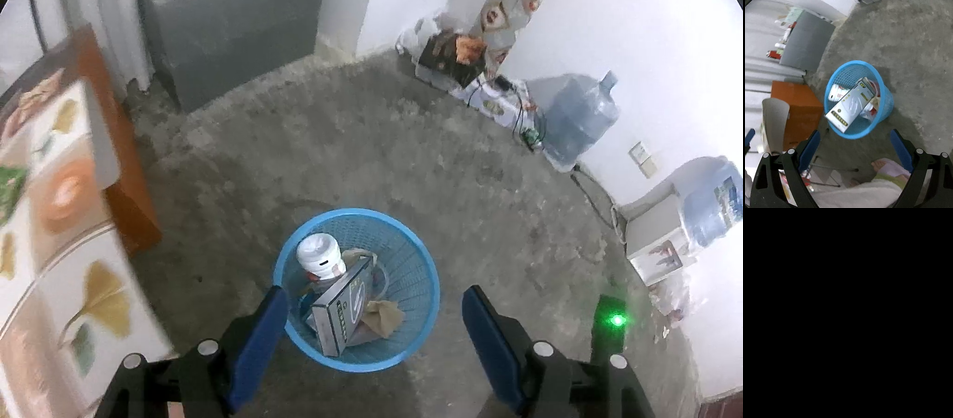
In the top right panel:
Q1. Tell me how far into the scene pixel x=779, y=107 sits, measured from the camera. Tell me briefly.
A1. Pixel x=779, y=107 sits about 46.9 cm away.

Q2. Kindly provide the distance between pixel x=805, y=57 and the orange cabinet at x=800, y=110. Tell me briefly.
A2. The distance is about 48.4 cm.

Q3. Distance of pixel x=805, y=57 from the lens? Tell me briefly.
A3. Roughly 76.2 cm from the viewpoint.

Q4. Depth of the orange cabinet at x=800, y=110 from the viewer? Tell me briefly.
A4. Estimated at 60.5 cm.

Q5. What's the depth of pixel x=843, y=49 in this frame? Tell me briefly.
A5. Depth: 68.4 cm.

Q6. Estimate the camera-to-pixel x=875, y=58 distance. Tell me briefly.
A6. Depth: 50.8 cm.

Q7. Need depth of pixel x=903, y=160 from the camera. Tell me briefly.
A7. Maybe 7.7 cm.

